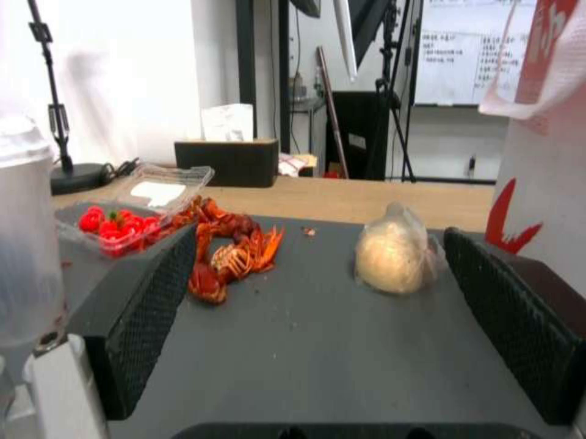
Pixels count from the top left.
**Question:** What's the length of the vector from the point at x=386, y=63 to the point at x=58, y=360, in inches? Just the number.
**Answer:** 75.8

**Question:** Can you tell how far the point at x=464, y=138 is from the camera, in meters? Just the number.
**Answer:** 2.515

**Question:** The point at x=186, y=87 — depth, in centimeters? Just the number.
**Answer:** 74.7

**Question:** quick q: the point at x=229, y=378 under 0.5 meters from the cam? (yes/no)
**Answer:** Yes.

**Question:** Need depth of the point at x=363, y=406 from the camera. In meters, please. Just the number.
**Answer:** 0.222

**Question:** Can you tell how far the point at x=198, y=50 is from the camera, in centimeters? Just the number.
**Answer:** 74.2

